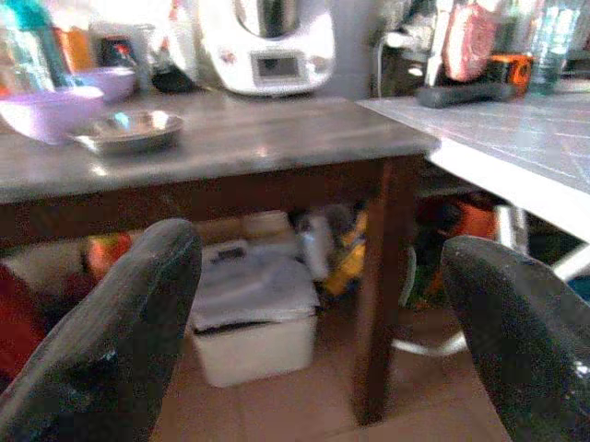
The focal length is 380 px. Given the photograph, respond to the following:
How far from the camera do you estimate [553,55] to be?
0.79 metres

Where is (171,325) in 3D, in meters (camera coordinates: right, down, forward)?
(-0.027, 0.023, 0.080)

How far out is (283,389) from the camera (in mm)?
979

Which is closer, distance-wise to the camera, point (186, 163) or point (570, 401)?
point (570, 401)

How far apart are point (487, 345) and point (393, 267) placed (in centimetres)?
58.2

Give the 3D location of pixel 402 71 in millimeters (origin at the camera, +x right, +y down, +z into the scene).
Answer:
(258, -373, 936)

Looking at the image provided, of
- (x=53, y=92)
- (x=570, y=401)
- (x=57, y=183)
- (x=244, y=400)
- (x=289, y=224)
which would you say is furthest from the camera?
(x=289, y=224)

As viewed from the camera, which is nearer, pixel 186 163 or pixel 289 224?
pixel 186 163

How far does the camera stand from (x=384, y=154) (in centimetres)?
51.7

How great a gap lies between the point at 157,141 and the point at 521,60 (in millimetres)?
744

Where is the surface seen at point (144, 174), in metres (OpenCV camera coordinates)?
(-0.185, -0.054, 0.446)

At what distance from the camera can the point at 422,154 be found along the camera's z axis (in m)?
0.54

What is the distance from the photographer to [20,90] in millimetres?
644

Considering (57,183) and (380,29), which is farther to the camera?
(380,29)

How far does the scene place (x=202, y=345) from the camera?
88.8 centimetres

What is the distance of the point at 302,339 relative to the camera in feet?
3.15

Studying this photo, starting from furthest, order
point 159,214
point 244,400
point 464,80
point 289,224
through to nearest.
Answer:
point 289,224 > point 244,400 > point 464,80 > point 159,214

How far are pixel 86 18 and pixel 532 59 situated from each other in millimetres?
1041

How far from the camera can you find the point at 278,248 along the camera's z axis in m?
1.05

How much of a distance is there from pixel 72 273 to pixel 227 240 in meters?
0.44

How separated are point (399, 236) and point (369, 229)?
5.3 cm

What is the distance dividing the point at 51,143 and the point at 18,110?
5.8 centimetres

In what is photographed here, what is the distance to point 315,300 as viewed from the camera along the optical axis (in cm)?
91.3
